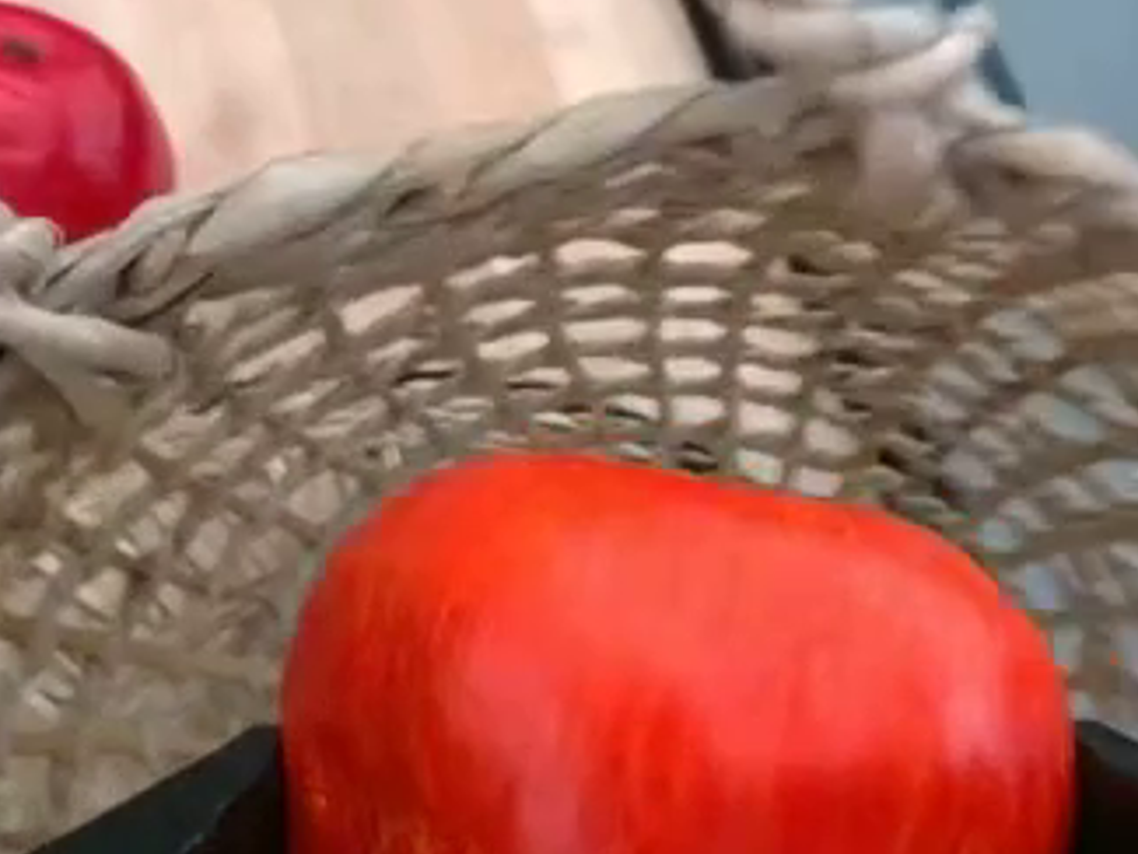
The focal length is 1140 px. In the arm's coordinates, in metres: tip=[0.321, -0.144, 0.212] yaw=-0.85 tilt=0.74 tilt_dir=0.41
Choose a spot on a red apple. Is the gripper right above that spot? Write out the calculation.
Red apple: at (674, 817)
Going straight down, the gripper lands at: (664, 765)
Offset right in the image ≈ -0.009 m
Offset up in the image ≈ -0.009 m
Image right, in the arm's axes = (cos(yaw), sin(yaw)) = (cos(-0.85), sin(-0.85)) = (0.660, -0.751)
Image up, in the arm's axes = (-sin(yaw), cos(yaw)) = (0.751, 0.660)
Move = offset right · image right + offset up · image up = -0.009 · (0.660, -0.751) + (-0.009) · (0.751, 0.660) = (-0.013, 0.001) m
New position = tip + move = (0.321, -0.144) + (-0.013, 0.001) = (0.308, -0.143) m
Length of the move = √((-0.013)² + 0.001²) = 0.013 m
Lined up (within 0.02 m)? 0.013 < 0.02, so yes
